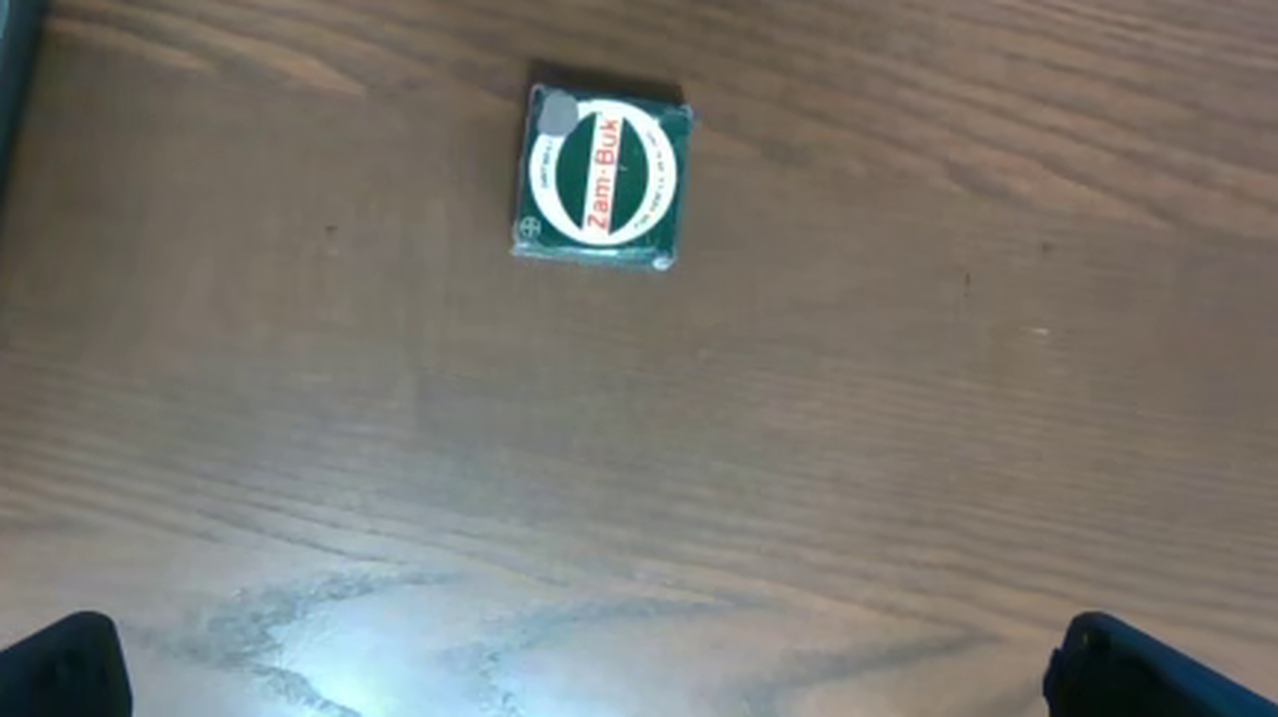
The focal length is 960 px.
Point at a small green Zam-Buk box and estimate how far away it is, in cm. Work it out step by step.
Pixel: (609, 139)
Edges: (595, 263), (611, 90)
Size in pixels = √((611 - 595)² + (263 - 90)²) = 174 px
Physical size ≈ 6.6 cm
Depth = focal length · physical size / size in pixels = 960 · 6.6 / 174 = 36.4 cm
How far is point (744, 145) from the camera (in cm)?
39.3
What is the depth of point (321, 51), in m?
0.379
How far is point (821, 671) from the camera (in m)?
0.382
